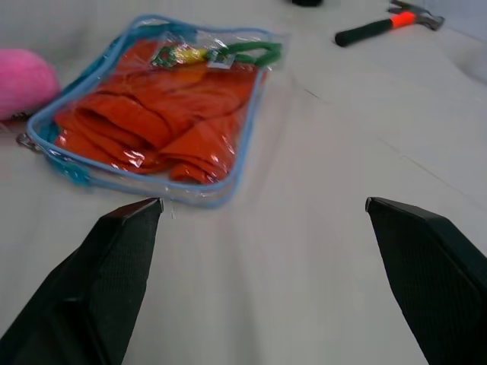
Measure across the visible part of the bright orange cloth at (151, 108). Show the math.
Physical span ≈ 14.2 cm
Opposite edges: (90, 93), (238, 130)
Span in the image = √((238 - 90)² + (130 - 93)²) = 153 px
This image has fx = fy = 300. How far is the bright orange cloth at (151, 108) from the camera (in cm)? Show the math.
Distance from the camera = focal length · physical span / span in the image = 300 · 14.2 / 153 = 27.8 cm
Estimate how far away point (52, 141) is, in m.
0.252
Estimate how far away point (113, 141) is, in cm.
26.1
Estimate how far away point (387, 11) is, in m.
0.613
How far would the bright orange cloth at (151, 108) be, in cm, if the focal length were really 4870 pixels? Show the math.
Distance from the camera = focal length · physical span / span in the image = 4870 · 14.2 / 153 = 452.0 cm
